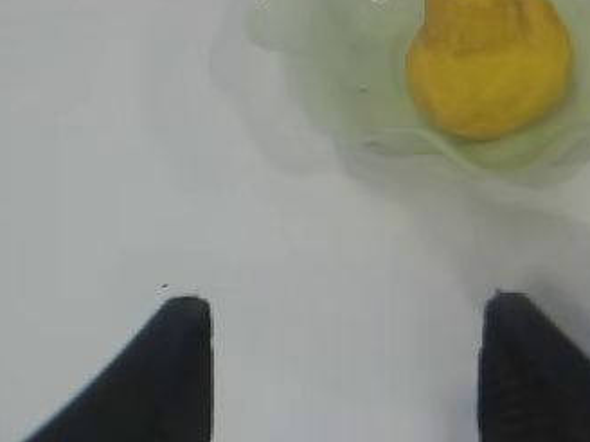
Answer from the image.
Operator: what depth is the yellow pear at
Give it in inches. Answer in a sentence.
Robot: I'd estimate 14.5 in.
Operator: how much left or right till im lined up with the yellow pear
Give it in inches. Tell me briefly.
Robot: Something like 2.4 in right.
